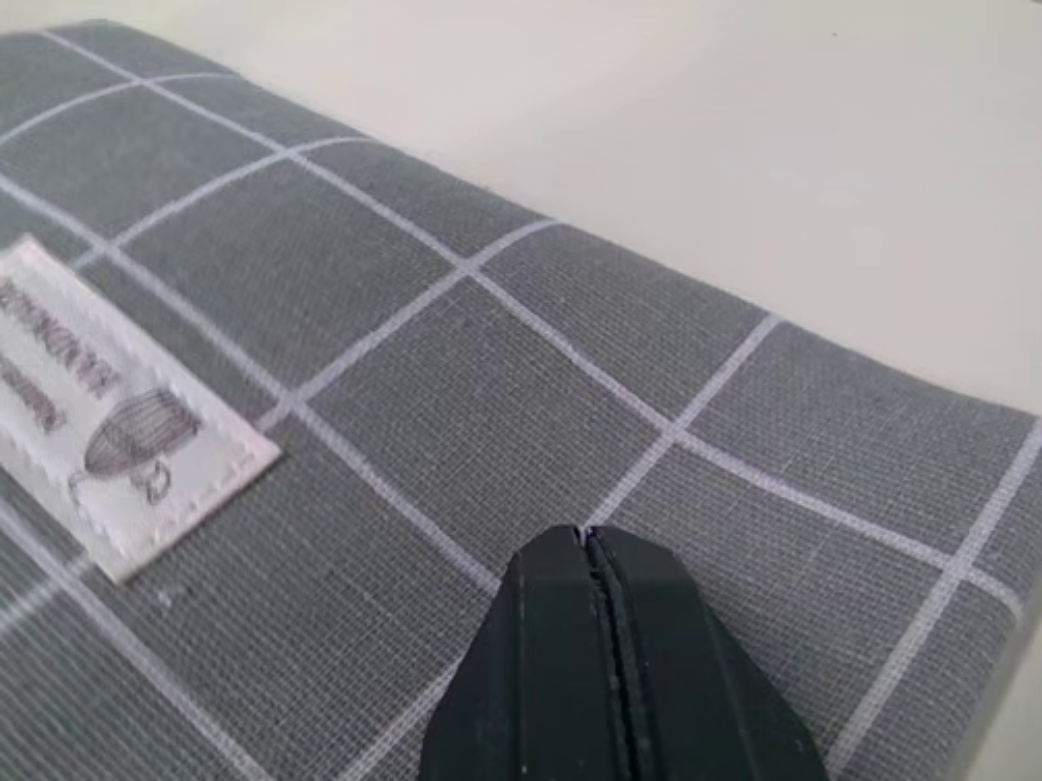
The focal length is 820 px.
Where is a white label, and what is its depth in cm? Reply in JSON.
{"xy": [88, 413], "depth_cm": 11.0}
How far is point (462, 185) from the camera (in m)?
0.147
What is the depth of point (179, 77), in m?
0.164
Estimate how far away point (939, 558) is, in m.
0.100
